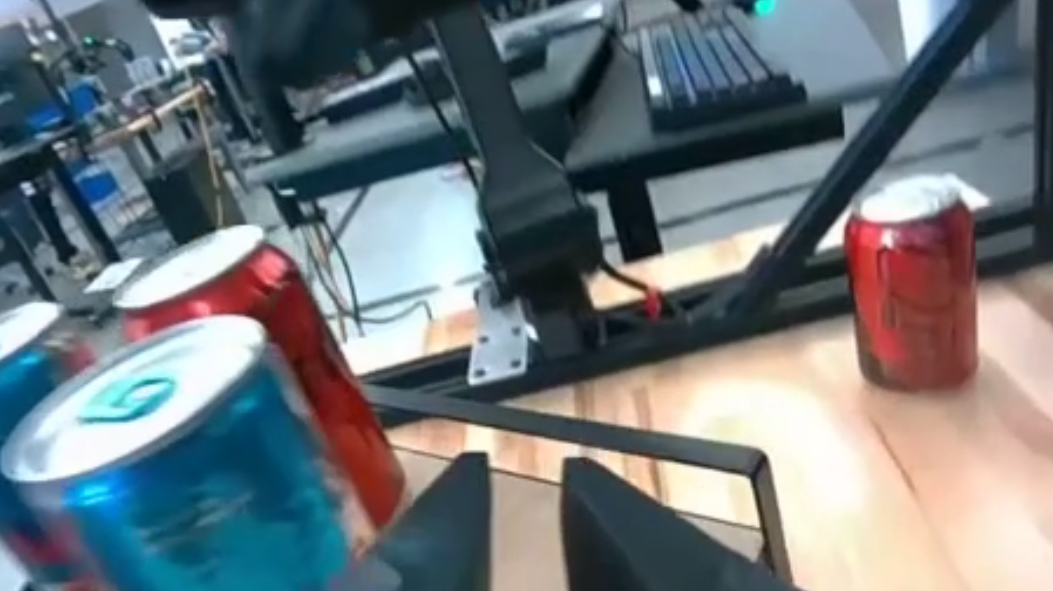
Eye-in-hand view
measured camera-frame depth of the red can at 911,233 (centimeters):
41.4
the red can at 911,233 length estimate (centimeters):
12.6
